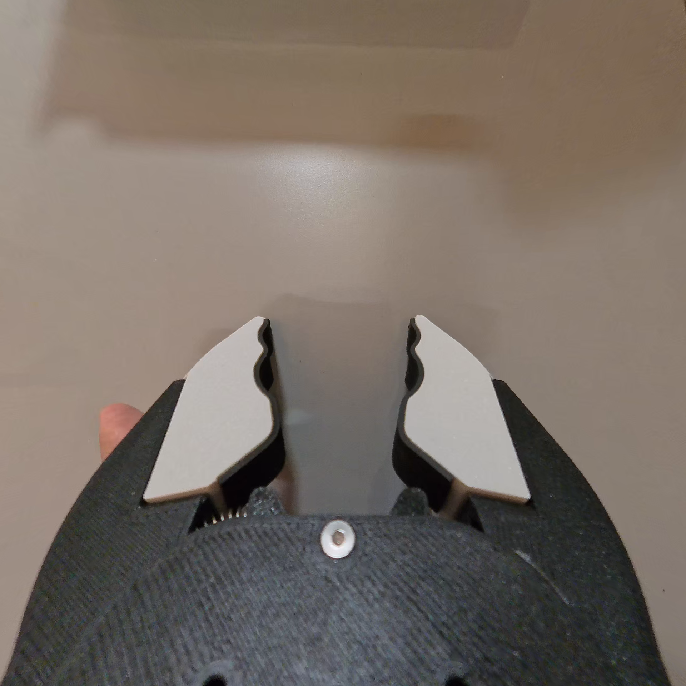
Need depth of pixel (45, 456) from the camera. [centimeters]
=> about 13.4 cm
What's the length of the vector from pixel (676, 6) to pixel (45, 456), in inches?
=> about 16.9 in
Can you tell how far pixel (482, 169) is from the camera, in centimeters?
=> about 15.8 cm
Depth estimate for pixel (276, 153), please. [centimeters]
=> about 15.9 cm
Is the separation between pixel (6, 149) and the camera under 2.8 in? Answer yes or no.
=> no
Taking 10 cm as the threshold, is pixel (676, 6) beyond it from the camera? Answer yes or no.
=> yes
